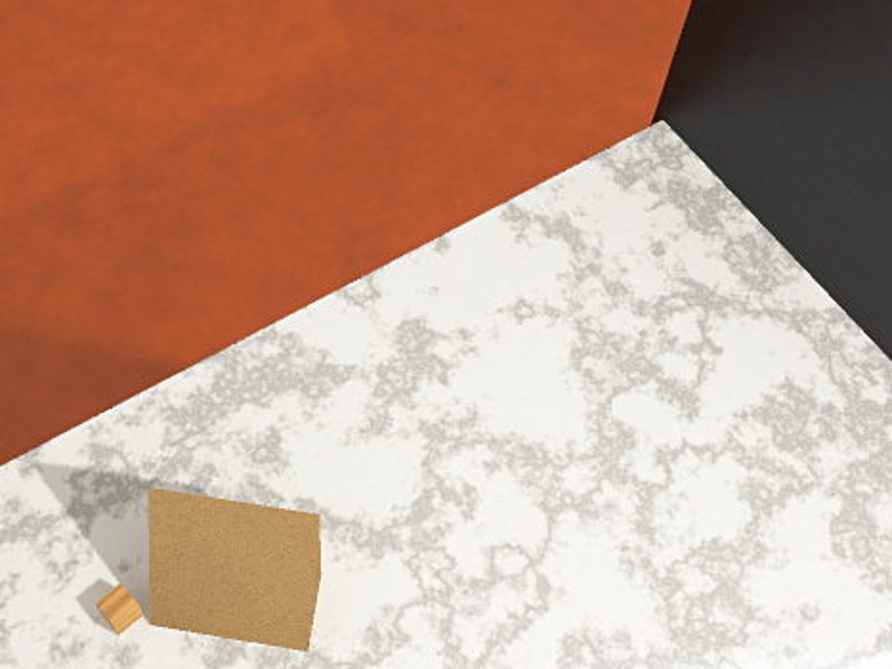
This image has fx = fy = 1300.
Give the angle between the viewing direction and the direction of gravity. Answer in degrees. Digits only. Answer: 29
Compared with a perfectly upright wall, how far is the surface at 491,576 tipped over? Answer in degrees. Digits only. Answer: 90
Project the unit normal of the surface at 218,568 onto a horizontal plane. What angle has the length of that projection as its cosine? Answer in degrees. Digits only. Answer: 25
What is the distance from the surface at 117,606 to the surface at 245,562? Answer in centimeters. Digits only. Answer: 11
